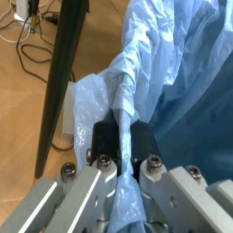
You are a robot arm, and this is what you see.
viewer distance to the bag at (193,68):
173mm
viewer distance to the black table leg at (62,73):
366mm
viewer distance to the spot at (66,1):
300mm
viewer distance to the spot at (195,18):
156mm
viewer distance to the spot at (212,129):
198mm
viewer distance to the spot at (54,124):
446mm
